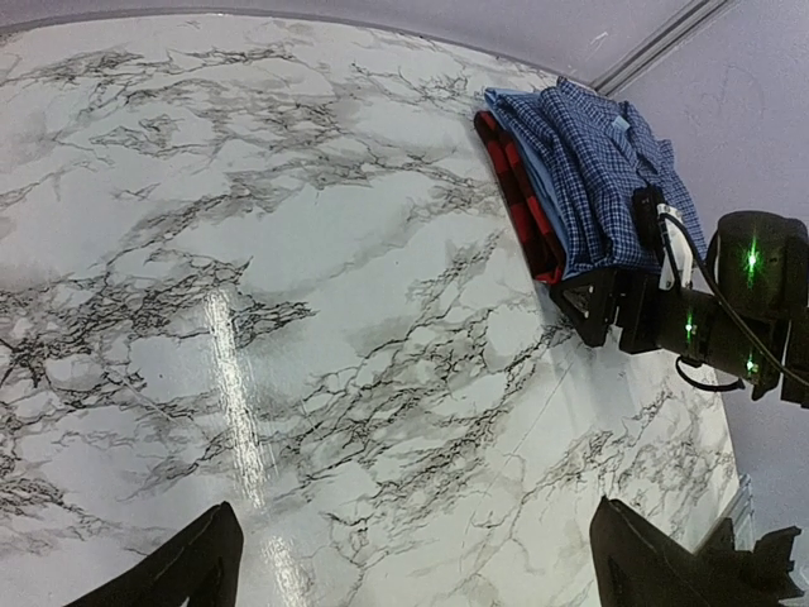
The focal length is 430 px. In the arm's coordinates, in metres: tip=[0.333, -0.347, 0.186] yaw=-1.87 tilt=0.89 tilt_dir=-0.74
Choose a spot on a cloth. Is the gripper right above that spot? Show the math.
Cloth: pixel (544, 249)
Spot straight below the gripper: (284, 487)
Gap right in the image ≈ 0.221 m
Gap up in the image ≈ 0.205 m
Image right, in the arm's axes = (cos(yaw), sin(yaw)) = (cos(-1.87), sin(-1.87)) = (-0.295, -0.956)
Image up, in the arm's axes = (-sin(yaw), cos(yaw)) = (0.956, -0.295)
Move = gap right × image right + gap up × image up = 0.221 × (-0.295, -0.956) + 0.205 × (0.956, -0.295) = (0.131, -0.272) m
Goal = tip + move = (0.333, -0.347) + (0.131, -0.272) = (0.464, -0.619) m
Distance to move = √(0.131² + (-0.272)²) = 0.302 m
Lined up (within 0.02 m)? 0.302 ≥ 0.02, so no
